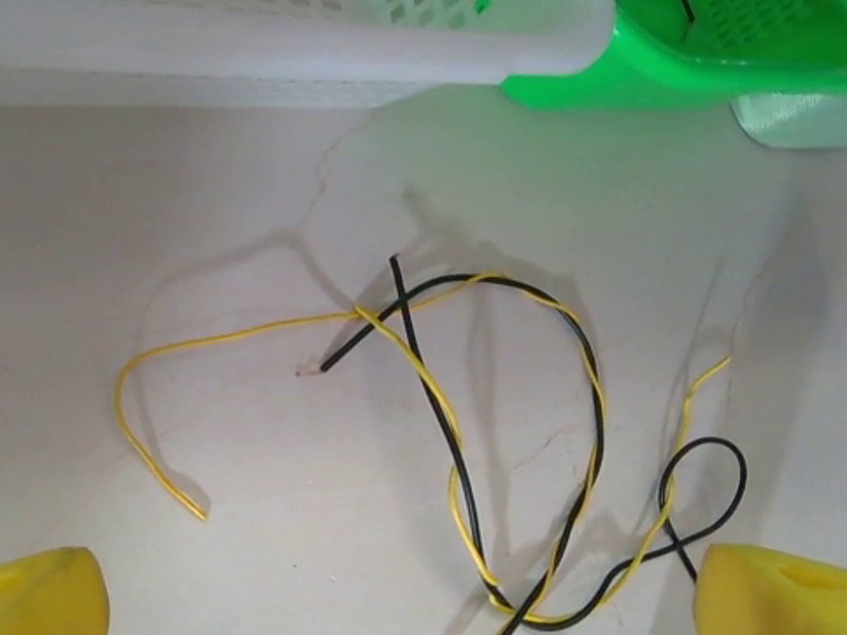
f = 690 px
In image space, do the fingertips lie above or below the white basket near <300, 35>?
below
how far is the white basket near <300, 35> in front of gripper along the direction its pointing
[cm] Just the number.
12.0
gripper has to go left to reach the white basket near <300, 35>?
yes
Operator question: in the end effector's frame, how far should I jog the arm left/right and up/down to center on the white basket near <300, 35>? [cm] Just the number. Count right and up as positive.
[-2.5, 6.3]
